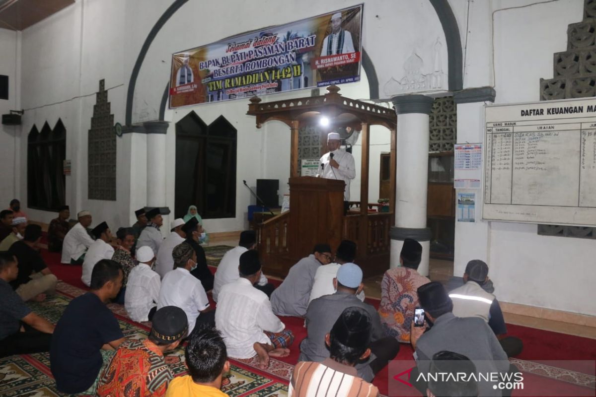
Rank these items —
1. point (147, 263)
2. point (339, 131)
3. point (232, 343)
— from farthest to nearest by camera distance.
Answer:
1. point (339, 131)
2. point (147, 263)
3. point (232, 343)

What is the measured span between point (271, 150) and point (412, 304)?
7.58 metres

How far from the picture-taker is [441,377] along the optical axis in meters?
1.37

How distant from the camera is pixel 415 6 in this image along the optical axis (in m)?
4.83

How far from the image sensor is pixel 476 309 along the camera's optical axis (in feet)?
8.40

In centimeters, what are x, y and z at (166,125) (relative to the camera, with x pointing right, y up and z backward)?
(-219, 121, -800)

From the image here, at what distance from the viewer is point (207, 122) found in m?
9.70

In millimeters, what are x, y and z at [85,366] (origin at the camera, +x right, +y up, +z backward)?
(-1101, -872, -2502)

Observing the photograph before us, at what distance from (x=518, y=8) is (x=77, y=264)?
6234 millimetres

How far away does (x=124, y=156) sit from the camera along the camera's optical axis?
28.0 feet

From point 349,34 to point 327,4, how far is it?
546mm

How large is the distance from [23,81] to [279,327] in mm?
11652

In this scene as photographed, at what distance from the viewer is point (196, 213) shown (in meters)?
7.98

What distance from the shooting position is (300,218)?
5.55 m

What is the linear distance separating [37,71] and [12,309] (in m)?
10.1

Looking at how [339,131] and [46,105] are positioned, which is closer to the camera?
[339,131]

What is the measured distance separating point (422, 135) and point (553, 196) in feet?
4.39

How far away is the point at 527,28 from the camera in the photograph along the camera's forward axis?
4.24m

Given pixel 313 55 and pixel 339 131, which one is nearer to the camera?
pixel 313 55

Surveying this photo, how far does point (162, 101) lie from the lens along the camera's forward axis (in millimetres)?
7746

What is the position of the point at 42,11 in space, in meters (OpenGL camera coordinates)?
(-5.55, 4.07, -10.50)

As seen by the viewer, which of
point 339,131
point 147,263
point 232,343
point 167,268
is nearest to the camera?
point 232,343

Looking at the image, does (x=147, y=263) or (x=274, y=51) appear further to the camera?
(x=274, y=51)
